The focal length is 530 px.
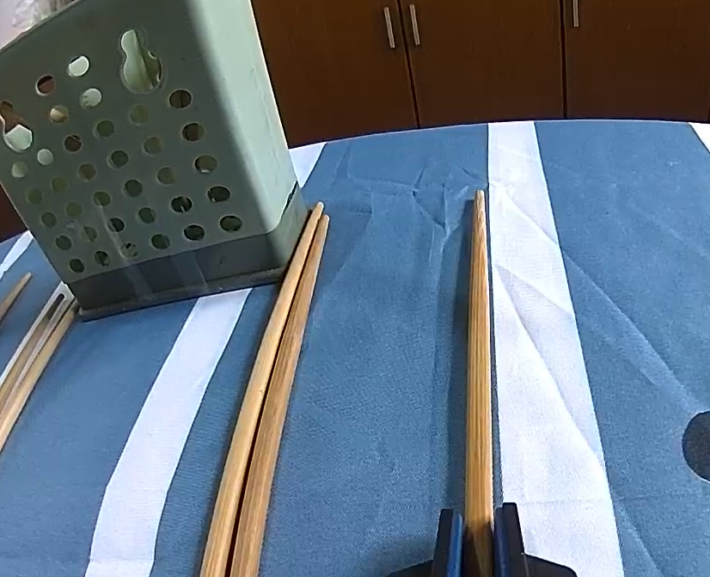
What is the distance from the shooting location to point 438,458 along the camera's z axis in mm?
143

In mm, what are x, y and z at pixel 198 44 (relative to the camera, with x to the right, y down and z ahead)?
(-59, -87, 169)

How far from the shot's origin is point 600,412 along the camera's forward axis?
14.0 centimetres

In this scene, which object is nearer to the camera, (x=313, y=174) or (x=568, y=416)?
(x=568, y=416)

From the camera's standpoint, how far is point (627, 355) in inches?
6.05

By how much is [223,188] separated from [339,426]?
0.359 feet

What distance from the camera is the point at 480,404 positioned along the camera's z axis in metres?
0.149

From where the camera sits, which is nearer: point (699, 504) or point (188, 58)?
point (699, 504)

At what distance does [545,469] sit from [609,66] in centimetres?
135.5

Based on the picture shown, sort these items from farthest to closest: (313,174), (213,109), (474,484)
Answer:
(313,174), (213,109), (474,484)

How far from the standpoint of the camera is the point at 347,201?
0.277 metres

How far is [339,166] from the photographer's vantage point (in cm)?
31.4

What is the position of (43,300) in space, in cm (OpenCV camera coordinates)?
(-20.5, -0.3, 30.5)

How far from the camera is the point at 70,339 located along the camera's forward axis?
0.255 meters

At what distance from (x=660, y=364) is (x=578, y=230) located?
3.28 inches

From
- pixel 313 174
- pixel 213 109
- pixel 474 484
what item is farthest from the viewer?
pixel 313 174

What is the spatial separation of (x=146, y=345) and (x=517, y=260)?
0.164 meters

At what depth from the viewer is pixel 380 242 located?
23.7 centimetres

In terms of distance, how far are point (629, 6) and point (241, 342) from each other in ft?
4.356

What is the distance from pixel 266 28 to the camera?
4.050 ft

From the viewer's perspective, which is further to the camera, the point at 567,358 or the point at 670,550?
the point at 567,358

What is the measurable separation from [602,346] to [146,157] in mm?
187

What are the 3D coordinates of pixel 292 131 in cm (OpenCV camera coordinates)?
(-18.3, -42.8, 141.0)
